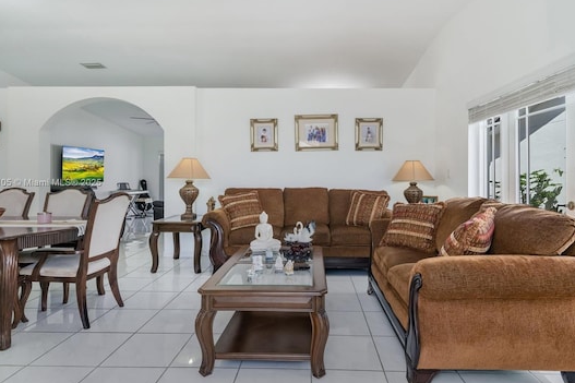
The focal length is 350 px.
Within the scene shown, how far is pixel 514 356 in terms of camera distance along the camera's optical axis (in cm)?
166

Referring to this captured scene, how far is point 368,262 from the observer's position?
385cm

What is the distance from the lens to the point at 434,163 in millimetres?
4761

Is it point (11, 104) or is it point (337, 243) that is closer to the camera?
point (337, 243)

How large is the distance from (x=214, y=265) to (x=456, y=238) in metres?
2.63

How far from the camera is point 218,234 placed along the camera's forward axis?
151 inches

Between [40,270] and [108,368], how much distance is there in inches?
41.8

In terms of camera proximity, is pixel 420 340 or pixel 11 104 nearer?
pixel 420 340

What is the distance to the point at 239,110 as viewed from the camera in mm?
5028

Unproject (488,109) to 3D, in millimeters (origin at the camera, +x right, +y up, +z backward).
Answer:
(1866, 759, -3136)

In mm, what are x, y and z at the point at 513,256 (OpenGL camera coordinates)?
(1103, -319, -1656)

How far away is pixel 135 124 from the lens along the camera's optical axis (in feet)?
32.5

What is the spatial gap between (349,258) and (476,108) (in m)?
2.02

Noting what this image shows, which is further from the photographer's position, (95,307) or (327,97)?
(327,97)

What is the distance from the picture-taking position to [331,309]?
9.42 ft

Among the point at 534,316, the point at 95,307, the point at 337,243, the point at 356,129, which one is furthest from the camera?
the point at 356,129

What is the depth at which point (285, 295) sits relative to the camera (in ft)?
6.28

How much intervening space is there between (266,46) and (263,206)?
2125 mm

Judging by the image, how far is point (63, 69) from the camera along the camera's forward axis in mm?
5768

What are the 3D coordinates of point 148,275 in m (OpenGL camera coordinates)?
(-1.52, -0.93, -4.04)

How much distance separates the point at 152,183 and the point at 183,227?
8042 mm

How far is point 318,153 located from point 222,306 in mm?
3333

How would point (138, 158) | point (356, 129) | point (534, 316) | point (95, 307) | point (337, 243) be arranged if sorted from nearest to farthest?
point (534, 316)
point (95, 307)
point (337, 243)
point (356, 129)
point (138, 158)
